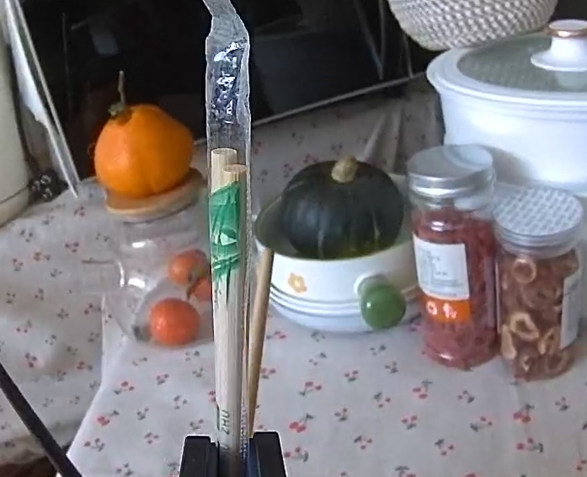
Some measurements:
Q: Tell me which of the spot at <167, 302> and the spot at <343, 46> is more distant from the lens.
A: spot at <343, 46>
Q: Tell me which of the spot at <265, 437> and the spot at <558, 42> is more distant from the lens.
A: spot at <558, 42>
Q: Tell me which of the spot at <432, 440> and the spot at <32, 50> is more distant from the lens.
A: spot at <32, 50>
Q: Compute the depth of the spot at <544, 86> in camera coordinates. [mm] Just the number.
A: 399
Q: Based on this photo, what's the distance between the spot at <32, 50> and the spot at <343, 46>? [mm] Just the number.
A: 325
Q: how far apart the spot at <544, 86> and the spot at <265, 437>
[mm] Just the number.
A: 366
